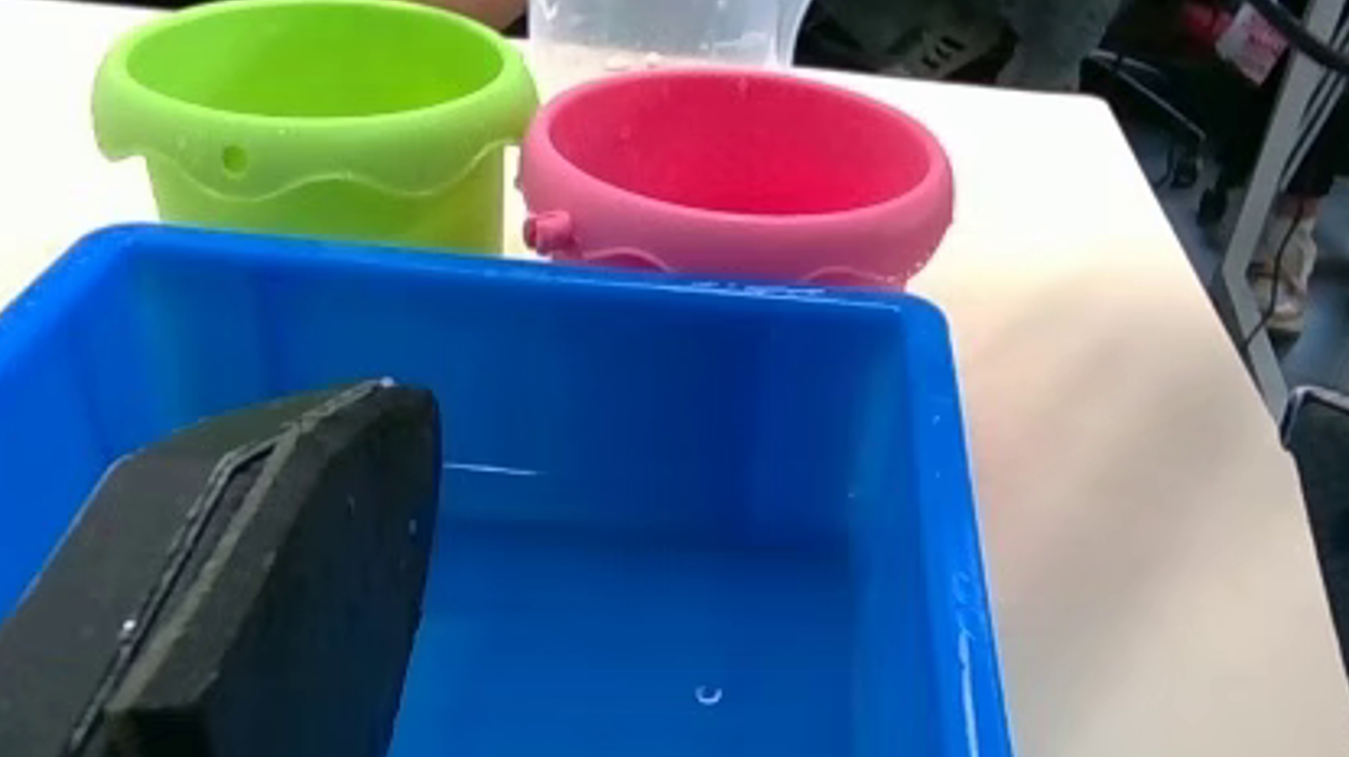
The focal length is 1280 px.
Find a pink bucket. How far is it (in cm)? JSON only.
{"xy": [772, 177], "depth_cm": 38.3}
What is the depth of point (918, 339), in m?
0.281
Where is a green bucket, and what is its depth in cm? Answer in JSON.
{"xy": [388, 151], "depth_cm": 31.8}
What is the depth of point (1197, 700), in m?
0.312
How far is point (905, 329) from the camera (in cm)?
28.5
